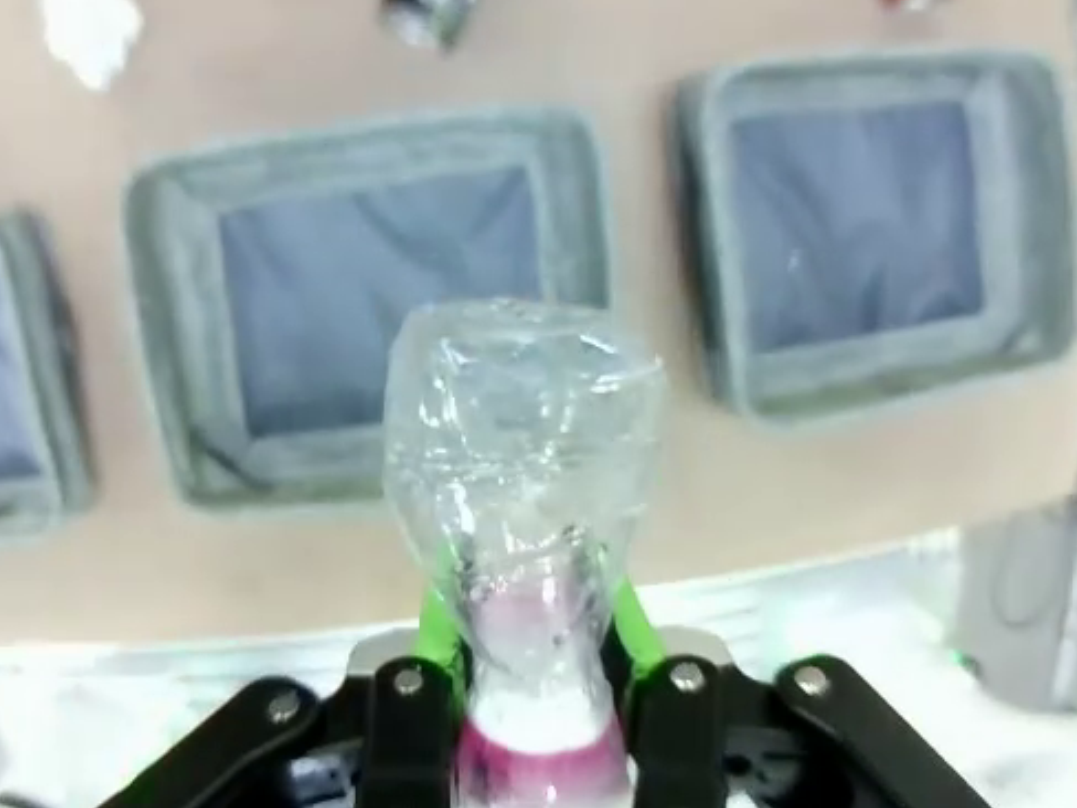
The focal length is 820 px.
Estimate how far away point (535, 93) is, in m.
0.51
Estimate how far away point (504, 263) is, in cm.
52.6
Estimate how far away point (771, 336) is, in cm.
53.8
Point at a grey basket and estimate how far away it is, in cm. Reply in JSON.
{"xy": [283, 252], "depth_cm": 52.1}
